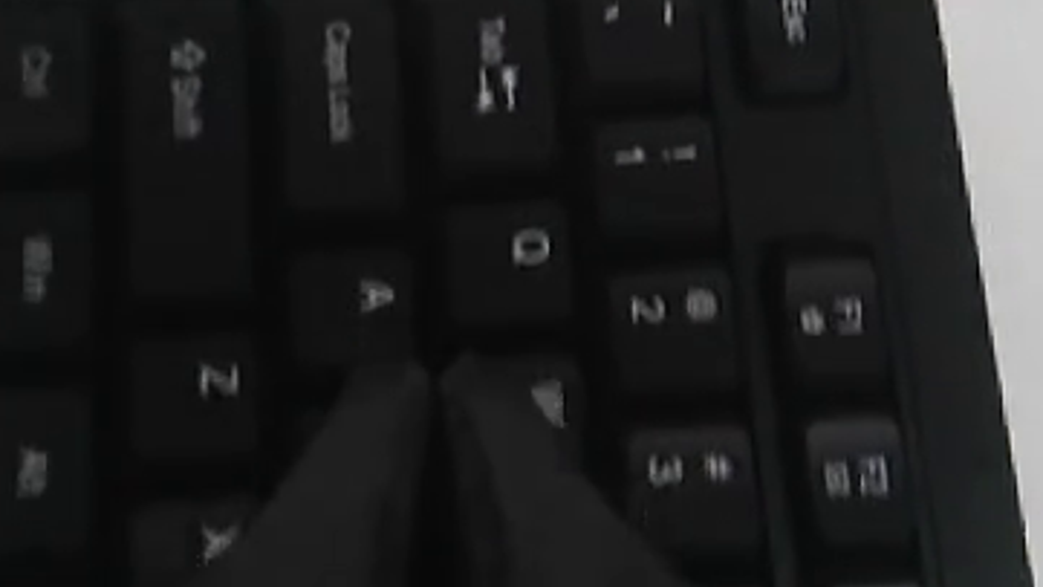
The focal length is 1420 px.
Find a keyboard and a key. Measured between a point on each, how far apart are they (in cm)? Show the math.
Keyboard: pixel (651, 169), depth ≈ 17.2 cm
Key: pixel (180, 44), depth ≈ 17.5 cm
Offset across the image ≈ 5.9 cm
Depth offset = 17.5 - 17.2 = 0.3 cm
Total distance = √(offset across the image² + depth offset²) = √(5.9² + 0.3²) = 5.9 cm
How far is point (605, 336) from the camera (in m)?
0.168
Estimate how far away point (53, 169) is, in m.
0.173
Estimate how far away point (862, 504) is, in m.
0.162
